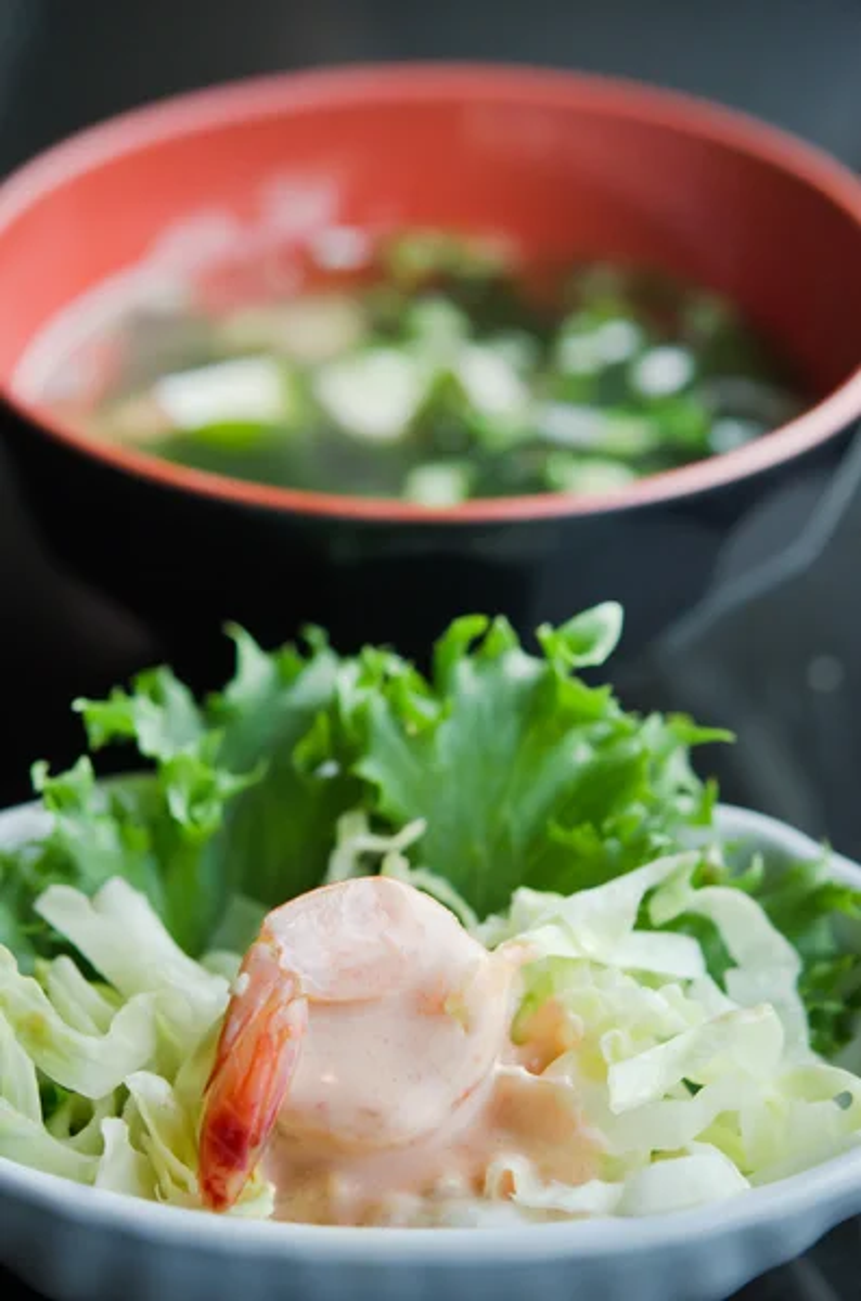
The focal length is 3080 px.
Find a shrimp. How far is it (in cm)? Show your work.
Pixel: (352, 1028)
Edges: (200, 1150), (469, 937)
Span in pixels = √((469 - 200)² + (1150 - 937)²) = 343 px
True span ≈ 4.2 cm
Distance = focal length × true span / span in pixels = 3080 × 4.2 / 343 = 37.7 cm
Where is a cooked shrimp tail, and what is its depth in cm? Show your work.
Pixel: (250, 1072)
Edges: (217, 1208), (274, 939)
Span in pixels = √((274 - 217)² + (1208 - 939)²) = 275 px
True span ≈ 3.3 cm
Distance = focal length × true span / span in pixels = 3080 × 3.3 / 275 = 37.0 cm
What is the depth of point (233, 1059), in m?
0.372
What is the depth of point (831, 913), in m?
0.419
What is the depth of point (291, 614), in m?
0.474
